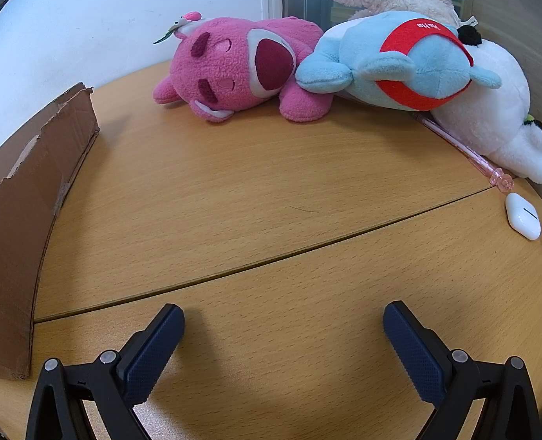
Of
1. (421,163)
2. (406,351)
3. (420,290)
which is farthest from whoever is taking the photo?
(421,163)

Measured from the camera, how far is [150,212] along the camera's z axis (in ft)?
0.53

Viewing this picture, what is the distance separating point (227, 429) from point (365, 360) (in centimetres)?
7.3

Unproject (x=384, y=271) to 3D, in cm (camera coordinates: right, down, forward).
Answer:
(6.3, 2.8, 12.2)

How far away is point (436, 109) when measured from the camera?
197 mm

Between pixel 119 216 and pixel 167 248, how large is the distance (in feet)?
0.20

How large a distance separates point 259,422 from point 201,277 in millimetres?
81

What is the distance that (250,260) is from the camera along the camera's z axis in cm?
13.2

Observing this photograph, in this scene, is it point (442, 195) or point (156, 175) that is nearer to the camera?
point (442, 195)

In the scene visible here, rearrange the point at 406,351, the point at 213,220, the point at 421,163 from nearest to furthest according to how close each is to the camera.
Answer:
the point at 406,351
the point at 213,220
the point at 421,163

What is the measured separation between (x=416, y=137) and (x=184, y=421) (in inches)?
11.81

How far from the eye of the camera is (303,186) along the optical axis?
0.17 m

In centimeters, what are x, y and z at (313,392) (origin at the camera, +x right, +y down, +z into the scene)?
(1.8, 7.6, 8.6)

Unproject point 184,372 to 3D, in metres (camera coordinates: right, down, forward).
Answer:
(-0.043, 0.072, 0.094)

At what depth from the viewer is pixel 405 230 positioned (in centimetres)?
13.8

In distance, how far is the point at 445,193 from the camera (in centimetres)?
15.9

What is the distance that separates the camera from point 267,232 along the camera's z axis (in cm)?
14.4

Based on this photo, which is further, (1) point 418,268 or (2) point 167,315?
(1) point 418,268

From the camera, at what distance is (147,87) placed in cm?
38.6

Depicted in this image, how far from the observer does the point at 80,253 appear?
142mm

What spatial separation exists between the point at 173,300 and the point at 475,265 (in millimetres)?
190

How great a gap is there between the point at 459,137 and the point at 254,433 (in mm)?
309

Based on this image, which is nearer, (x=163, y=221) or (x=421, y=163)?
(x=163, y=221)
